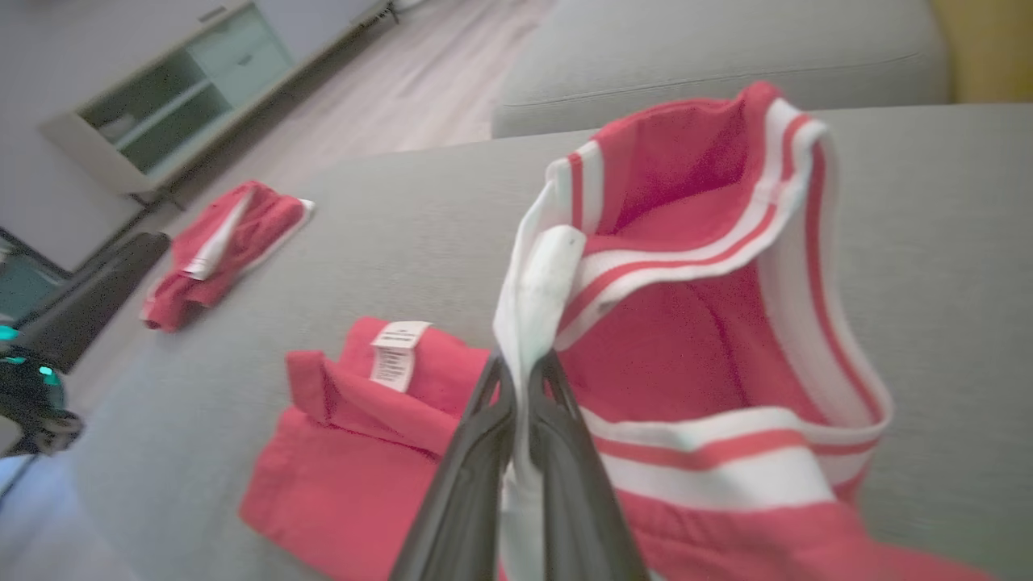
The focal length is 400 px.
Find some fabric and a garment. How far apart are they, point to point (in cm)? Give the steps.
Fabric: pixel (618, 55), depth ≈ 51.4 cm
Garment: pixel (256, 216), depth ≈ 43.3 cm
Offset in the image plane ≈ 48.2 cm
Depth offset = 51.4 − 43.3 = 8.1 cm
Straight-line distance = √(offset in the image plane² + depth offset²) = √(48.2² + 8.1²) = 48.9 cm
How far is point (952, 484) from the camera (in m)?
0.142
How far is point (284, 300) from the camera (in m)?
0.365
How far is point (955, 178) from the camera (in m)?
0.219
